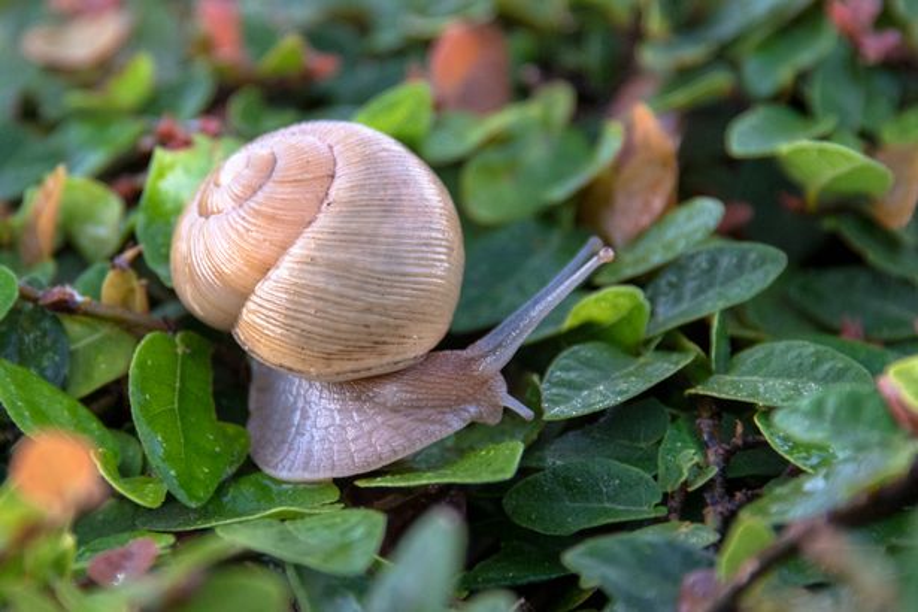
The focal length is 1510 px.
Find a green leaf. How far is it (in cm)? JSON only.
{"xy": [244, 505], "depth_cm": 15.2}
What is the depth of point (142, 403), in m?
0.156
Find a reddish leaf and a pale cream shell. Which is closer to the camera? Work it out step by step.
Reddish leaf: pixel (635, 181), depth ≈ 18.2 cm
Pale cream shell: pixel (321, 253), depth ≈ 15.5 cm
Compare the depths: 15.5 < 18.2
Closer: pale cream shell
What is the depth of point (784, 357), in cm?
15.6
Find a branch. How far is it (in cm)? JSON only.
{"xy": [90, 308], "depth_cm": 16.4}
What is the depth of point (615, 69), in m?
0.213
